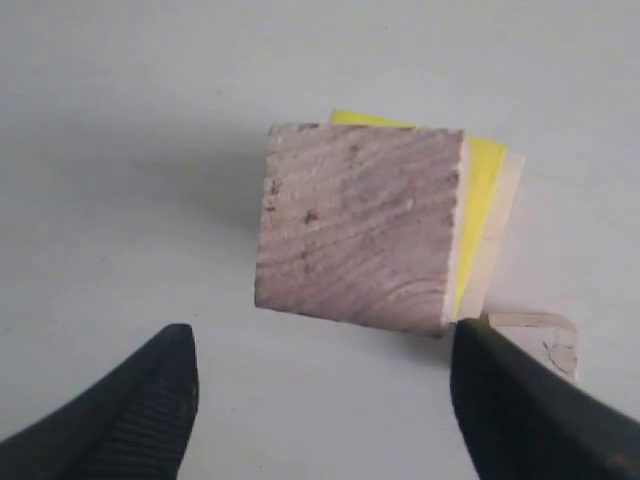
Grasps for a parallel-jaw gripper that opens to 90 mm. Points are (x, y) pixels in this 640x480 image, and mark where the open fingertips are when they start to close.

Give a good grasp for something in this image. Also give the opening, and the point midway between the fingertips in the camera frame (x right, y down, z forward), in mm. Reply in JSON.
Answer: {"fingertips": [[327, 103], [428, 357]], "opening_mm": 82, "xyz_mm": [17, 2, 148]}

